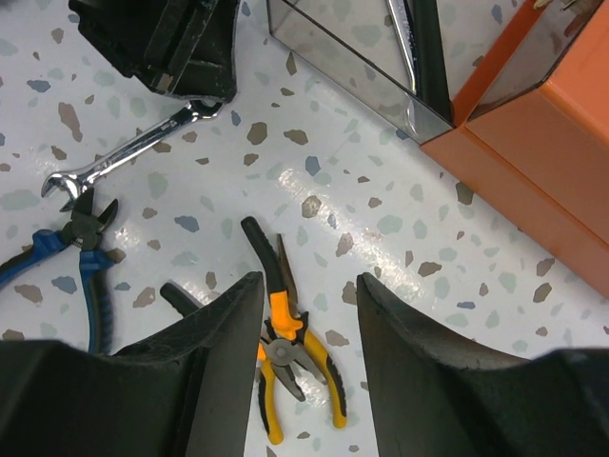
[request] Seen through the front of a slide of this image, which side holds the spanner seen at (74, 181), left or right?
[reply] left
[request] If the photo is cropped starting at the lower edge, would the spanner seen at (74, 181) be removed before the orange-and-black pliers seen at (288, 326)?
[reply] no
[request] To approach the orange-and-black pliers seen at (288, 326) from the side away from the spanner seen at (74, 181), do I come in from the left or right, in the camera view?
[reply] right
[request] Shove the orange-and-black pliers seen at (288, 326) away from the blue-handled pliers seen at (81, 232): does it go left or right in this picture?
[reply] right
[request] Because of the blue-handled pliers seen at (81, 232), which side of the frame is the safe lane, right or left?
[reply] right
